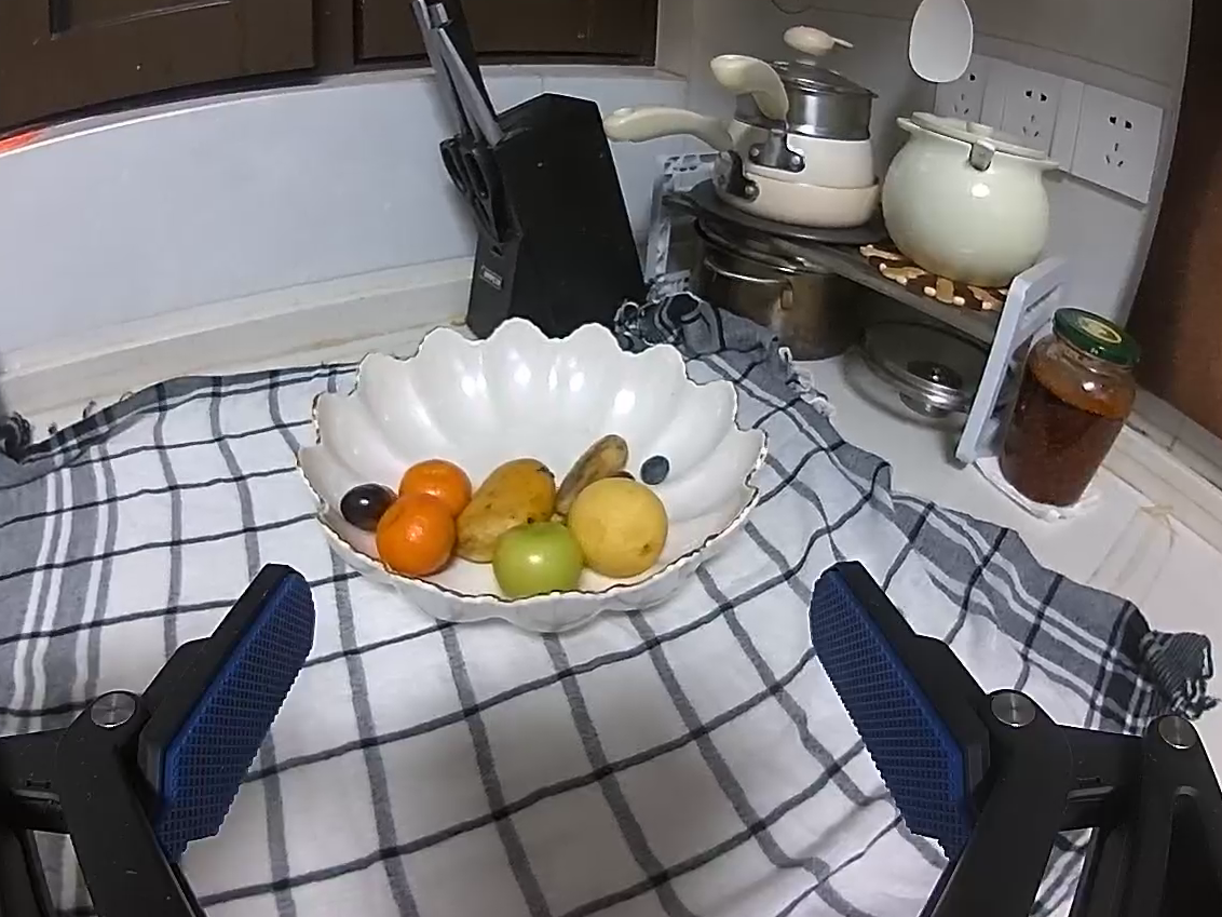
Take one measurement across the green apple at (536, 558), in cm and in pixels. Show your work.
True size ~ 4.7 cm
Opposite edges: (492, 567), (580, 551)
Size in pixels = sqrt((580 - 492)**2 + (567 - 551)**2) = 89 px
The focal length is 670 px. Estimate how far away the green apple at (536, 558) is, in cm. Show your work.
Depth = focal length * true size / size in pixels = 670 * 4.7 / 89 = 35.4 cm
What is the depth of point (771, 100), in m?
0.52
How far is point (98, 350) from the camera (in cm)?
52.3
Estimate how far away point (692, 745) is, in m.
0.29
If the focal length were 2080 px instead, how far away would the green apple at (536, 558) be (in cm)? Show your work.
Depth = focal length * true size / size in pixels = 2080 * 4.7 / 89 = 109.8 cm
